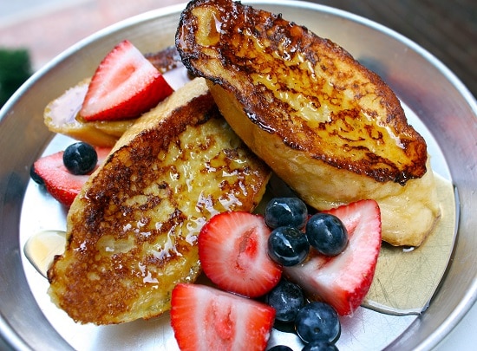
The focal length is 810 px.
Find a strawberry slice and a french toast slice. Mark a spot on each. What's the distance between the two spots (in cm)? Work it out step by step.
Strawberry slice: pixel (347, 264), depth ≈ 26.7 cm
French toast slice: pixel (152, 210), depth ≈ 28.3 cm
Offset across the image ≈ 6.8 cm
Depth offset = 28.3 − 26.7 = 1.6 cm
Distance = √(offset across the image² + depth offset²) = √(6.8² + 1.6²) = 7.0 cm
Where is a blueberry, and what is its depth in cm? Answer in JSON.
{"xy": [285, 212], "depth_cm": 27.5}
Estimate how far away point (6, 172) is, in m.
0.328
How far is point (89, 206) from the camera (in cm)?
27.4
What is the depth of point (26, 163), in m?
0.333
